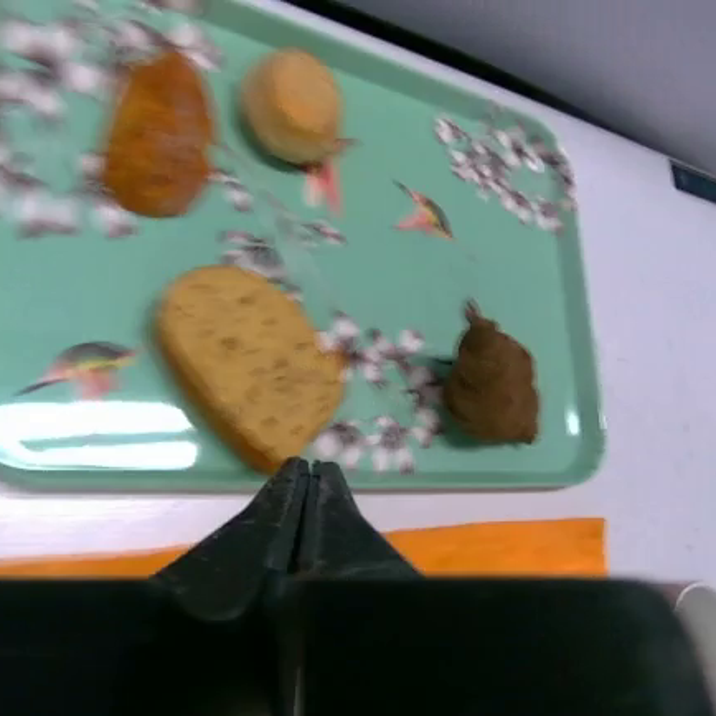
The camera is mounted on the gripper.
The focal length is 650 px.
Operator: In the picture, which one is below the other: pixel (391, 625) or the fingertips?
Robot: pixel (391, 625)
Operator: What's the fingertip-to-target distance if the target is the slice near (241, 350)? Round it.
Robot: approximately 8 inches
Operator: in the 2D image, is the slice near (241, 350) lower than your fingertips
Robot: no
